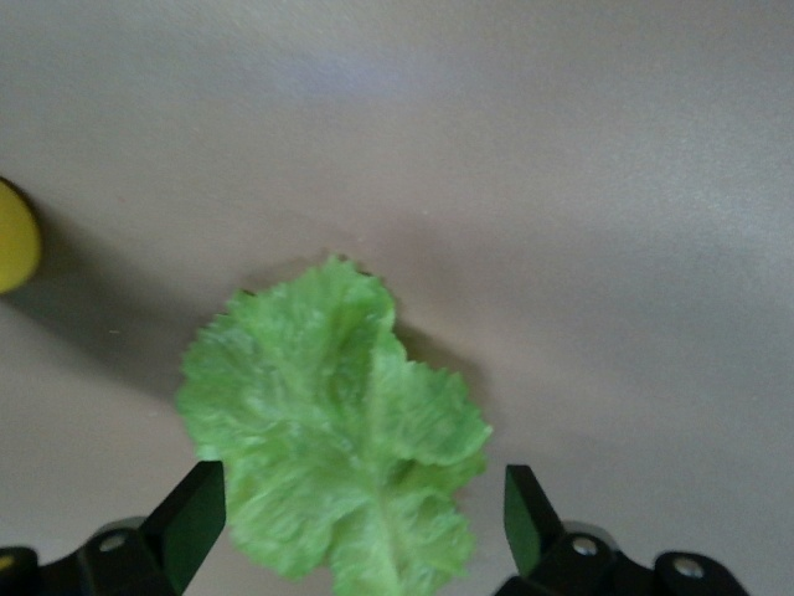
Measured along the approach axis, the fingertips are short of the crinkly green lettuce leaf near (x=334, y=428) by 0.021m.
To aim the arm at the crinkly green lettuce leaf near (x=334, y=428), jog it 0.014m left and 0.008m up.
